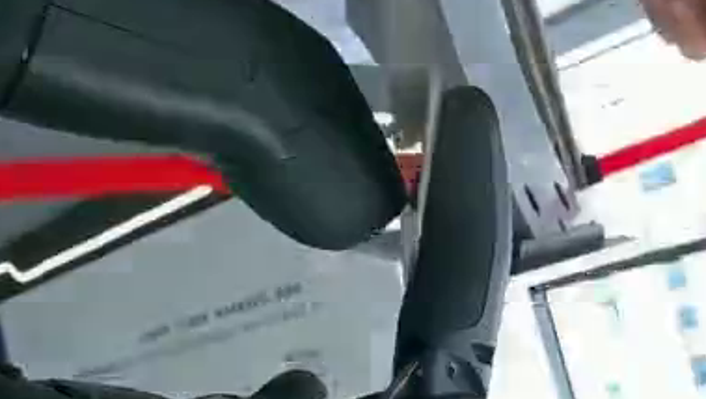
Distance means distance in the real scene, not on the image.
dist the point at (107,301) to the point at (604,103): 9.9 feet
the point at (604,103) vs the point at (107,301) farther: the point at (107,301)
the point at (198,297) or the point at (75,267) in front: the point at (198,297)
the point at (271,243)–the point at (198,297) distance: 2.1 feet
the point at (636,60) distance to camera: 13.0 feet
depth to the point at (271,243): 12.7 feet
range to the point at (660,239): 12.6 feet
